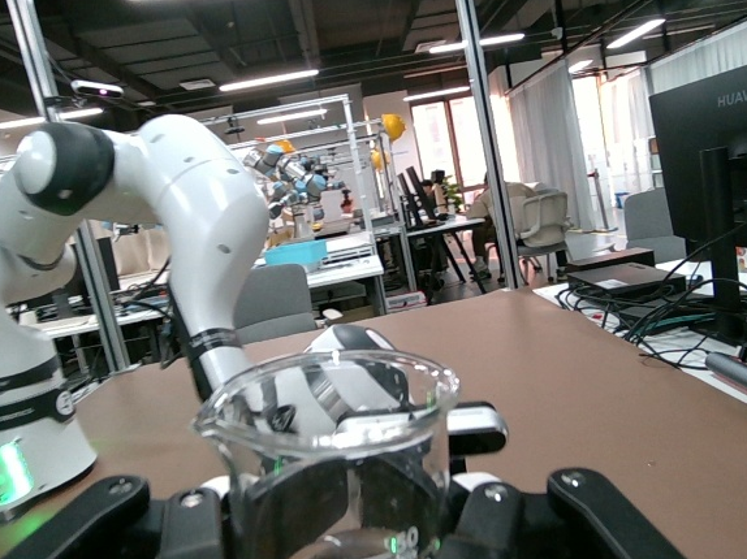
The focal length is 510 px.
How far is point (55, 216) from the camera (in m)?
0.633
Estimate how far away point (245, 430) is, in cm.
9.9
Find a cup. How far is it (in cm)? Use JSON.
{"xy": [331, 440], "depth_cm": 9.6}
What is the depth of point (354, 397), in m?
0.134
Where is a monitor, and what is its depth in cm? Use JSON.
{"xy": [738, 118], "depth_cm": 84.6}
